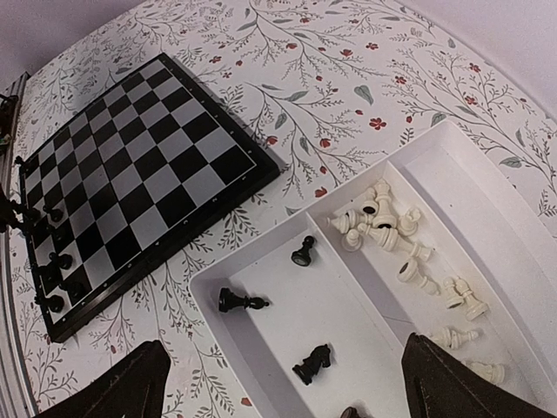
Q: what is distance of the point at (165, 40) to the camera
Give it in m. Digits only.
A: 0.417
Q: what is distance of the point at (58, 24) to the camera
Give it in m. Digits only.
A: 0.486
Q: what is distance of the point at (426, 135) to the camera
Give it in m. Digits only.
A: 0.232
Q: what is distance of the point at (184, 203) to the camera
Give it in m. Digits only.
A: 0.253
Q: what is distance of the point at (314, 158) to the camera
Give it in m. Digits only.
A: 0.275
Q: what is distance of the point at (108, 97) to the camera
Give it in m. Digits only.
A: 0.345
